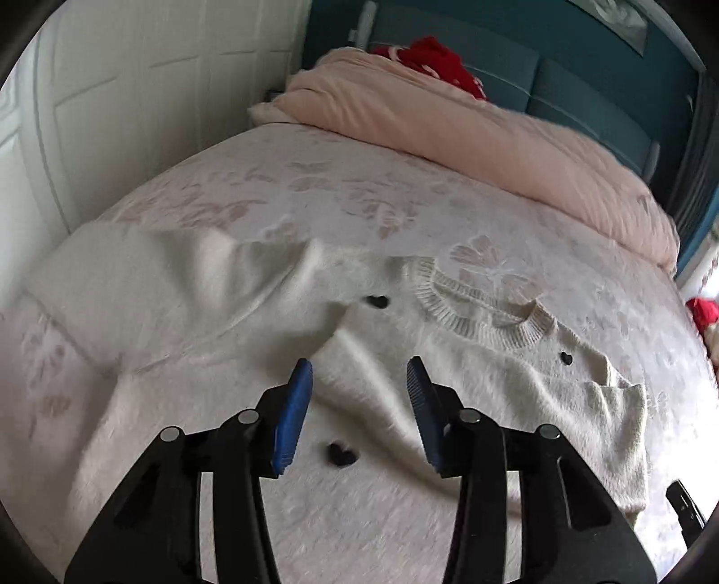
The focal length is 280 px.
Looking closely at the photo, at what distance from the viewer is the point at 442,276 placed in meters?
0.302

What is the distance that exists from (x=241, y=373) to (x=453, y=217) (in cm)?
37.3

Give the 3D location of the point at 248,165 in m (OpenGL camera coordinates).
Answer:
(-0.187, 0.216, -0.411)

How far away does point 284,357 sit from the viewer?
201mm

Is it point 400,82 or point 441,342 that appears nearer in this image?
point 441,342

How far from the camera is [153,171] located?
80.0 cm

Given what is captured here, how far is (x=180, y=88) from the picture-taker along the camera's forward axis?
700 millimetres

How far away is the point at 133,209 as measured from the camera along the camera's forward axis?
28.8cm

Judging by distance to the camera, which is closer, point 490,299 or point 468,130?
point 490,299

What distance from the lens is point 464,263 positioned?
1.088 ft

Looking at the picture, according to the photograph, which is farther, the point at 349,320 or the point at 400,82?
the point at 400,82

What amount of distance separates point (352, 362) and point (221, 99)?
1383 millimetres

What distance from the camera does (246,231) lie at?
0.296m

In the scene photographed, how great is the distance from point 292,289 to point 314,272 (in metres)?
0.028

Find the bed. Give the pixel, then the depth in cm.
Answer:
(314,197), 36.9 cm

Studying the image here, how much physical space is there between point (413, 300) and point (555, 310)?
8.77 inches

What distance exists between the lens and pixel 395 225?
0.359 m

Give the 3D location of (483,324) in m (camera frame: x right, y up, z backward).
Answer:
(0.125, -0.031, -0.258)
